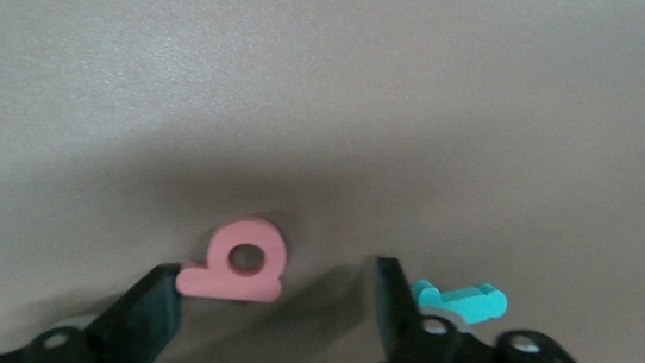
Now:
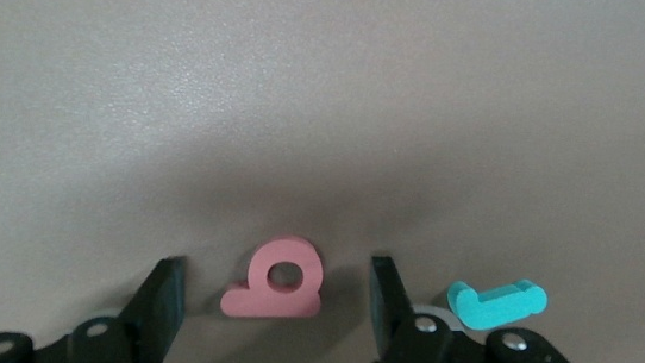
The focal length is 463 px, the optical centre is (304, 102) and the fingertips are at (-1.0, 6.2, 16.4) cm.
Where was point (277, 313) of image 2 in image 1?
[236, 296]
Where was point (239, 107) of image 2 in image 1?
[220, 80]
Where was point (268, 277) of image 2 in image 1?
[229, 258]
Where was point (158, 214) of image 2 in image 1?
[120, 203]
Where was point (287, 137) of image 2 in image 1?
[266, 116]
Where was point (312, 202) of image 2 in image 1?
[283, 186]
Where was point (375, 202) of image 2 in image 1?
[349, 193]
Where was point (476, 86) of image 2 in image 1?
[461, 86]
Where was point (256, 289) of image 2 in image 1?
[215, 269]
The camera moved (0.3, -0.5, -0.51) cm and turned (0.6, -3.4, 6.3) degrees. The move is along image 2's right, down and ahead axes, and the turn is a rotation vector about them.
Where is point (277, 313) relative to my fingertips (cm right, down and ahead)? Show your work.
Same point in image 1: (236, 296)
Lens distortion: small
Without the rotation = (236, 296) rotated by (-0.6, 3.4, -6.3) degrees = (285, 305)
Disparity in x = 285 − 277 = 8 px, too small to triangulate
Depth by eye ≈ 15.0 cm
Right of the camera = (x − centre x) × depth ÷ focal length = (277 − 304) × 15.0 ÷ 463 = -0.9 cm
Down from the camera = (y − centre y) × depth ÷ focal length = (313 − 102) × 15.0 ÷ 463 = 6.8 cm
Offset = (right, down, depth) − fingertips = (-0.9, 6.8, 15.0) − (-1.0, 6.2, 16.4) = (0.1, 0.6, -1.4) cm
Would the fingertips close on that exact spot? yes
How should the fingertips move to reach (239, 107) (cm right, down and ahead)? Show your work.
Same point in image 1: (220, 80)
Lens distortion: small
Without the rotation = (220, 80) rotated by (-0.6, 3.4, -6.3) degrees = (246, 93)
Disparity in y = 93 − 107 = -14 px
Pixels from centre = 93 − 102 = -9 px
Depth = (focal length × move down − pixels from centre × move ahead) ÷ disparity = (463 × (-0.5) − (-9) × (-0.51)) ÷ (-14) = (-231.5 − 4.59) ÷ (-14) = -236.09 ÷ (-14) = 16.9 cm
Right of the camera = (x − centre x) × depth ÷ focal length = (239 − 304) × 16.9 ÷ 463 = -2.4 cm
Down from the camera = (y − centre y) × depth ÷ focal length = (107 − 102) × 16.9 ÷ 463 = 0.2 cm
Offset = (right, down, depth) − fingertips = (-2.4, 0.2, 16.9) − (-1.0, 6.2, 16.4) = (-1.4, -6.0, 0.5) cm
Would the fingertips close on that exact spot? no
